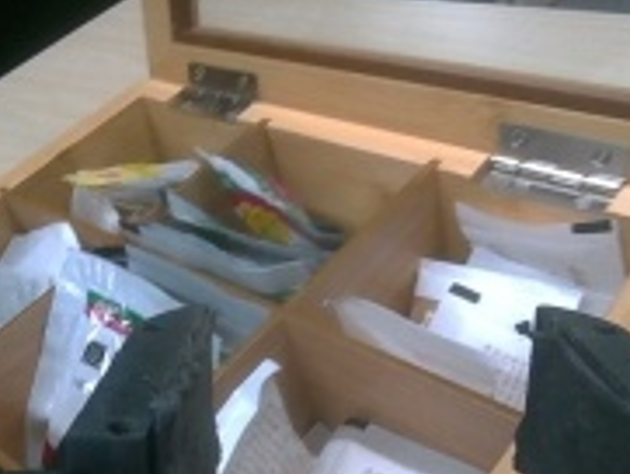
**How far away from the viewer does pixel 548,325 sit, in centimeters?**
9.5 cm, roughly.

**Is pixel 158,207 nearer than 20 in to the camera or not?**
yes

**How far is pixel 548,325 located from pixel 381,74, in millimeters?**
Around 164 mm.

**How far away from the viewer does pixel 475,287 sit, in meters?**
That's 0.217 m.

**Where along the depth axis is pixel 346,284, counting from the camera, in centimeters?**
Looks like 20.5 cm.

